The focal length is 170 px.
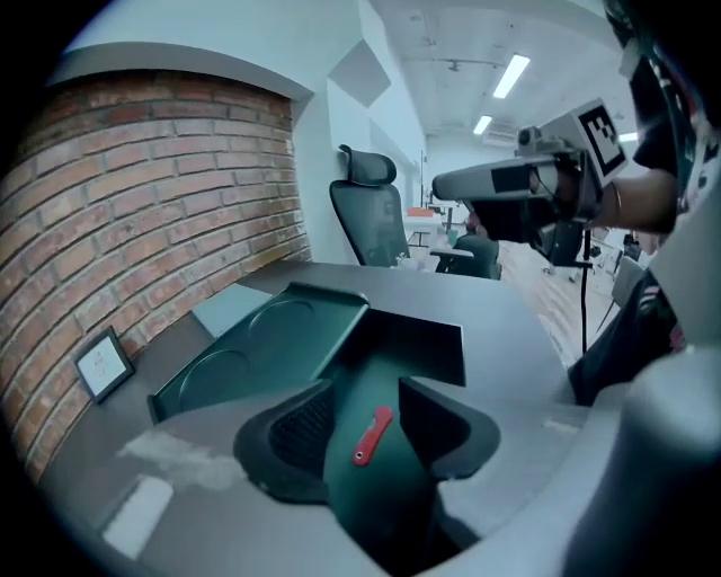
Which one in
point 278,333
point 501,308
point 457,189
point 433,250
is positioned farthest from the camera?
point 433,250

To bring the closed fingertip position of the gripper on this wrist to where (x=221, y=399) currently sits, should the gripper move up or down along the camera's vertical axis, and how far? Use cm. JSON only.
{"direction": "down", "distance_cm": 4.3}

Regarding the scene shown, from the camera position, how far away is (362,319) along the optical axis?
0.199m

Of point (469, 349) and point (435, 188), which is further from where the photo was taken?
point (469, 349)

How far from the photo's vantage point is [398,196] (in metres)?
0.829

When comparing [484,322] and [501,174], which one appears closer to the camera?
[501,174]

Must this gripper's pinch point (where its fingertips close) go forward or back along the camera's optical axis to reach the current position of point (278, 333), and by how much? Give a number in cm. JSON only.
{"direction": "forward", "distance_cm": 7.0}

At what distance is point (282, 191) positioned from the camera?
0.572 m

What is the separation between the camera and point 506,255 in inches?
99.44

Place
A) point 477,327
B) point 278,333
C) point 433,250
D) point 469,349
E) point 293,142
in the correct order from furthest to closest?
point 433,250 → point 293,142 → point 477,327 → point 469,349 → point 278,333

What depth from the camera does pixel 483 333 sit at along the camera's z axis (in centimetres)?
24.2

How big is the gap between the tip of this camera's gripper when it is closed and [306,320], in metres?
0.116

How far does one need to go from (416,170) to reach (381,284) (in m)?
3.135

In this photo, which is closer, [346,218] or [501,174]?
[501,174]

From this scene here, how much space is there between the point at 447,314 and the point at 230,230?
0.627 m

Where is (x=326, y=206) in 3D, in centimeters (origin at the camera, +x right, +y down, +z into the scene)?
(-15.5, -36.3, 64.9)

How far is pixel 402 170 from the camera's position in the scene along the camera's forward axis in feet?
7.200

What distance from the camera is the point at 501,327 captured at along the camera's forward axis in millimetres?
245

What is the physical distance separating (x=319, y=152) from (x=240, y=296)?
0.594 meters

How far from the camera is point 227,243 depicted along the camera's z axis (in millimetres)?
428

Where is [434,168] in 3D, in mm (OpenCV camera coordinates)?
(1844, -3298, 3663)

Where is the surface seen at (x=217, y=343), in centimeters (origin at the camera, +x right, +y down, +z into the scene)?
(-17.3, 5.8, 16.2)

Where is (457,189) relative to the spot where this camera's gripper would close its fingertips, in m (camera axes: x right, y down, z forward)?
(0.068, -0.138, 0.004)

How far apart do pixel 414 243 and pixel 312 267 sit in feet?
9.512

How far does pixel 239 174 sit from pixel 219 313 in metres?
0.439

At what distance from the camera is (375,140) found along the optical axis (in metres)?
1.097

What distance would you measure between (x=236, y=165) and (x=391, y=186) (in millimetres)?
686
